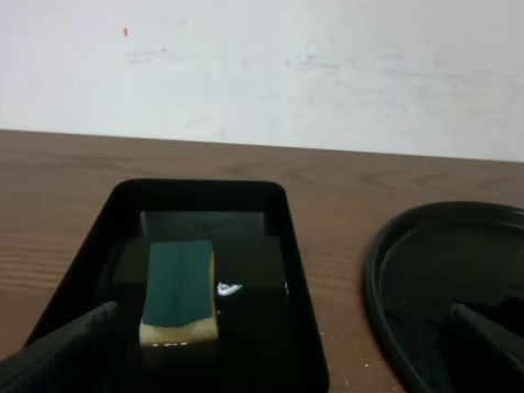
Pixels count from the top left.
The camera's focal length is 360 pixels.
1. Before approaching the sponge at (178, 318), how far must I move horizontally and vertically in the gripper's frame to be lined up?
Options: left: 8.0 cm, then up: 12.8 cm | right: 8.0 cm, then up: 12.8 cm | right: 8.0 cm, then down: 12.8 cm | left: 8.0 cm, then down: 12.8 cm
left: 8.0 cm, then down: 12.8 cm
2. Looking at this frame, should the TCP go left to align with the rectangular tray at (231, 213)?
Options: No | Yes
Yes
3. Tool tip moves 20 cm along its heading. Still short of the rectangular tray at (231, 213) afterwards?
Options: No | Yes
Yes
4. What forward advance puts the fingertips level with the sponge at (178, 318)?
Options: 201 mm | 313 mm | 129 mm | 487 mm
129 mm
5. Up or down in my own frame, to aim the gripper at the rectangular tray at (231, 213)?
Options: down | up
down
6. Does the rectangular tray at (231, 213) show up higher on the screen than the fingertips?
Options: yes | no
yes
